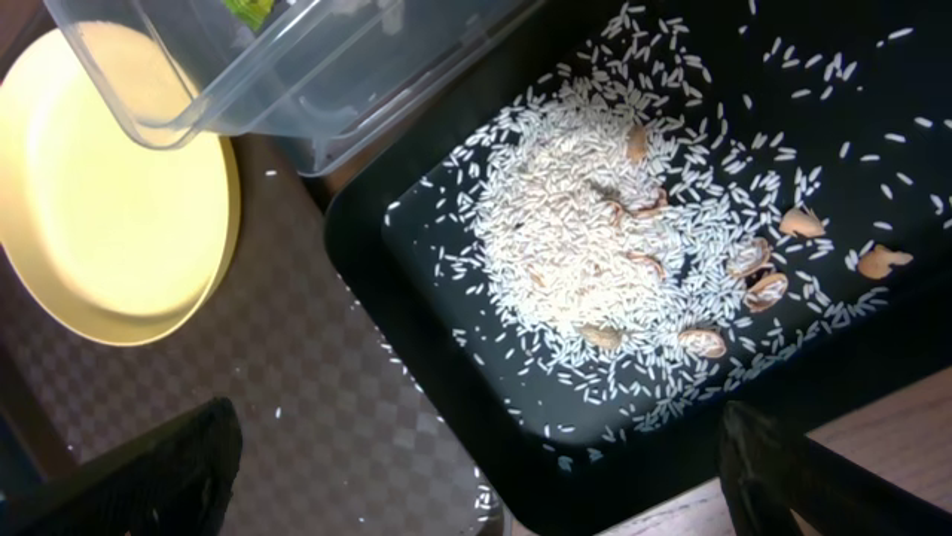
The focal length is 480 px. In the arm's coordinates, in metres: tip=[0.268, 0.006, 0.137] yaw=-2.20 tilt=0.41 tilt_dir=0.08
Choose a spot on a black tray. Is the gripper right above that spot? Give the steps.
Black tray: pixel (893, 358)
Spot straight below the gripper: (554, 304)
Error right in the image ≈ 0.128 m
Error up in the image ≈ -0.008 m
Image right, in the arm's axes = (cos(yaw), sin(yaw)) = (cos(-2.20), sin(-2.20)) = (-0.589, -0.808)
Image up, in the arm's axes = (-sin(yaw), cos(yaw)) = (0.808, -0.589)
Move = error right × image right + error up × image up = 0.128 × (-0.589, -0.808) + (-0.008) × (0.808, -0.589) = (-0.082, -0.099) m
Target = tip + move = (0.268, 0.006) + (-0.082, -0.099) = (0.186, -0.093) m
Distance to move = √((-0.082)² + (-0.099)²) = 0.129 m
Lined up (within 0.02 m)? 0.129 ≥ 0.02, so no
